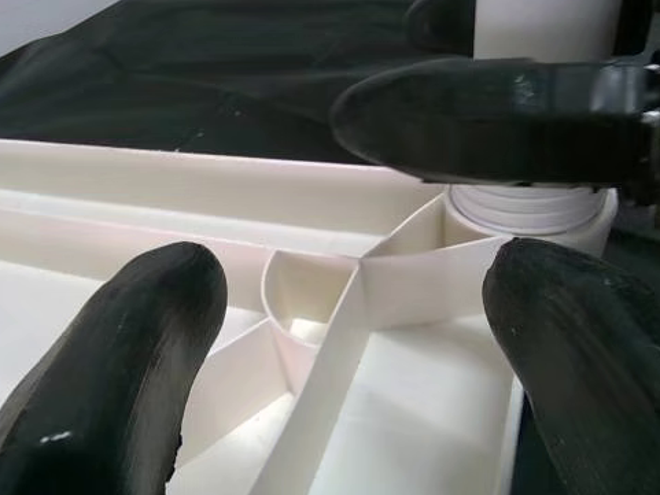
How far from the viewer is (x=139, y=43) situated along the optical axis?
1.555 ft

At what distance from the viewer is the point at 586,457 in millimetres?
73

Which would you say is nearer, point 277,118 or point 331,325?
point 331,325

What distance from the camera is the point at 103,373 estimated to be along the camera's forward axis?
0.062 meters

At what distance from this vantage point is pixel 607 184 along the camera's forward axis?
11.8 cm

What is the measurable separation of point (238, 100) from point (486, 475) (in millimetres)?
282

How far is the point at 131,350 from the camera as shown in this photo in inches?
2.59

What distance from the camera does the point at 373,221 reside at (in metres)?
0.230

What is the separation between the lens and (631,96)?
0.108m

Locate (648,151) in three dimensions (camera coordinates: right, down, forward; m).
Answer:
(0.062, -0.019, 0.111)

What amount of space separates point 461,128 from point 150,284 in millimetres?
74

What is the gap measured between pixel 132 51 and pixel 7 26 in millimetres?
156

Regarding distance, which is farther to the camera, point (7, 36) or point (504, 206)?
point (7, 36)

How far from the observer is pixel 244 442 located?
17.1 cm

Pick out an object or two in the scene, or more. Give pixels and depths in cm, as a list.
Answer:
- rib (332, 361): 16.6 cm

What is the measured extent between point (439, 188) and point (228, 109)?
0.631 ft

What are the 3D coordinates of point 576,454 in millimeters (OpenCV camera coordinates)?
(32, 27, 75)

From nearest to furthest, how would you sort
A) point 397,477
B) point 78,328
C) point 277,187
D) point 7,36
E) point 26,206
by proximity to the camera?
1. point 78,328
2. point 397,477
3. point 277,187
4. point 26,206
5. point 7,36
